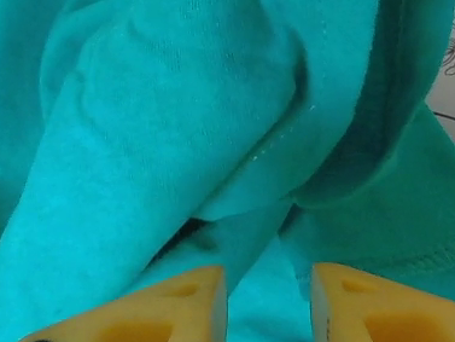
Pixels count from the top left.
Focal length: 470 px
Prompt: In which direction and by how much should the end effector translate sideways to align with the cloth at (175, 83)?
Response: 1.8 centimetres to the left.

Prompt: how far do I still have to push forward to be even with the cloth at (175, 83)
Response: 1.7 centimetres.

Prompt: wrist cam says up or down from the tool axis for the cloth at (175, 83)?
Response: Up.

